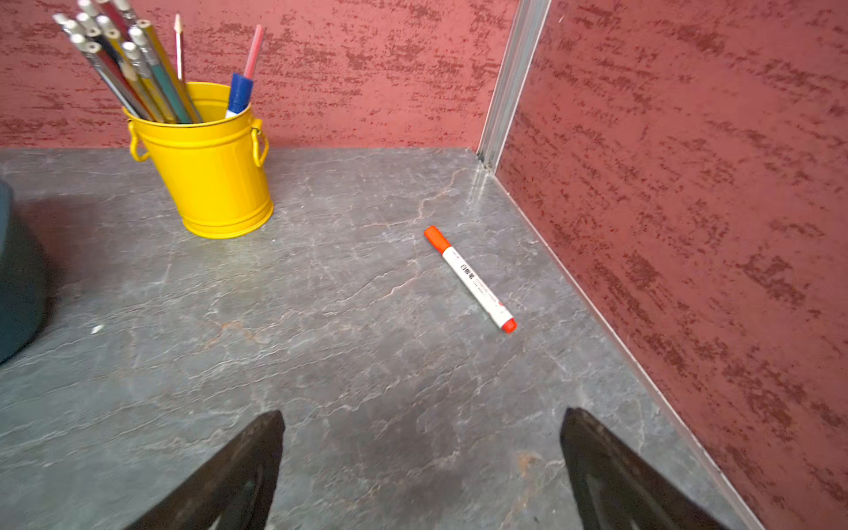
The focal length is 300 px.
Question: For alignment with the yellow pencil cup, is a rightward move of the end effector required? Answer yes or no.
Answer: No

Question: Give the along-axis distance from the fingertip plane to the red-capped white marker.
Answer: Roughly 20.7 centimeters

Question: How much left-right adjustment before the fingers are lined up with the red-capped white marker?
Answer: 5.2 centimeters right

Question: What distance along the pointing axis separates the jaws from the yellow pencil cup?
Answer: Roughly 21.4 centimeters

